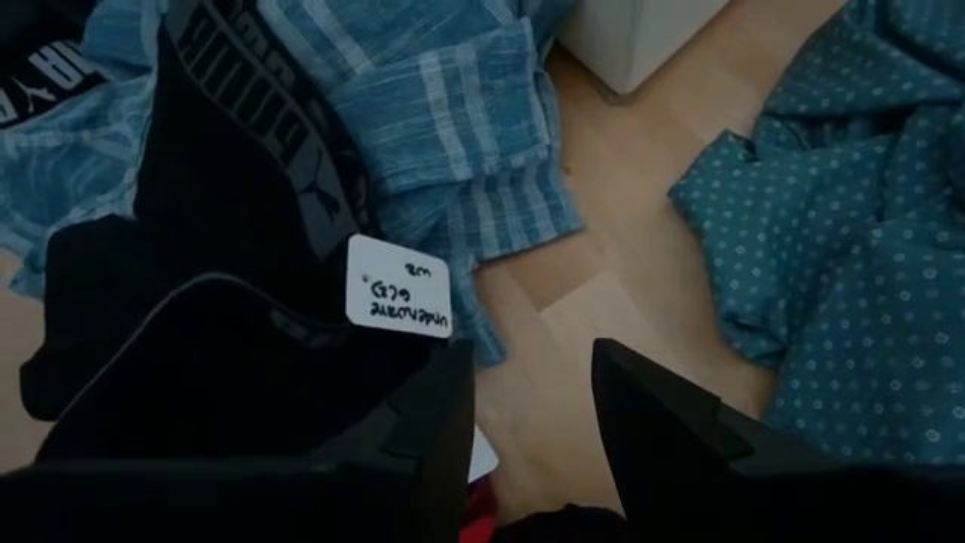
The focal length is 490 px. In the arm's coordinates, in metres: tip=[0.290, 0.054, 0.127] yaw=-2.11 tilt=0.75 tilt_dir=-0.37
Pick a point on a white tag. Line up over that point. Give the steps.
White tag: at (395, 287)
Going straight down, the gripper lands at: (555, 416)
Offset right in the image ~ -0.057 m
Offset up in the image ~ 0.043 m
Image right, in the arm's axes = (cos(yaw), sin(yaw)) = (cos(-2.11), sin(-2.11)) = (-0.513, -0.858)
Image up, in the arm's axes = (-sin(yaw), cos(yaw)) = (0.858, -0.513)
Move = offset right * image right + offset up * image up = -0.057 * (-0.513, -0.858) + 0.043 * (0.858, -0.513) = (0.066, 0.027) m
Goal = tip + move = (0.290, 0.054) + (0.066, 0.027) = (0.356, 0.081) m
Distance to move = sqrt(0.066**2 + 0.027**2) = 0.071 m
Lined up before the move (within 0.02 m)? 0.071 >= 0.02, so no
